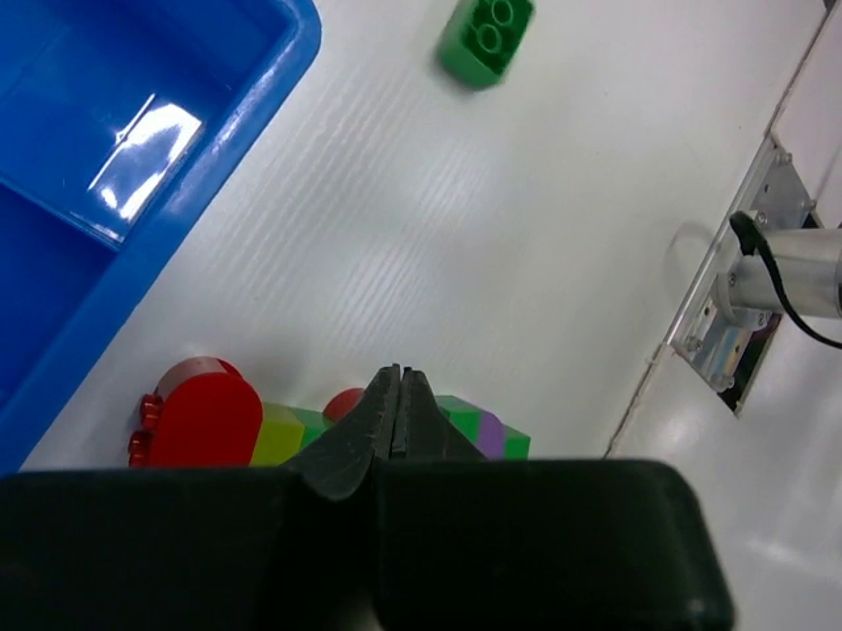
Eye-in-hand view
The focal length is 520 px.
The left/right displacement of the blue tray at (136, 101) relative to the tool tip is 10.4 cm to the left.
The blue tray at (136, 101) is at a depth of 19.6 cm.
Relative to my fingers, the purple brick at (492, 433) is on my right.
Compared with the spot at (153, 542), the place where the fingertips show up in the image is higher.
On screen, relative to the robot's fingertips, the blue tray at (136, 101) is higher.
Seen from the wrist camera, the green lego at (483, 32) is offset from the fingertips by 3.7 cm to the right.
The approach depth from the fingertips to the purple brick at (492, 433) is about 4.7 cm.
